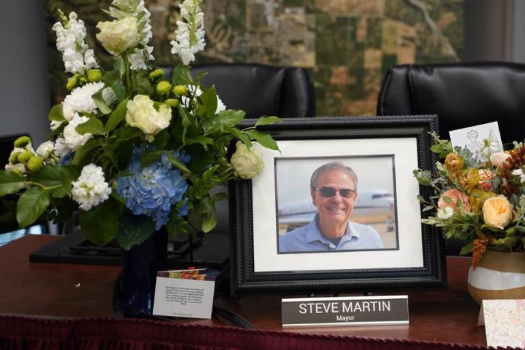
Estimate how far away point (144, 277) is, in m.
3.68
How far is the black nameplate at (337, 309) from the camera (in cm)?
365.1
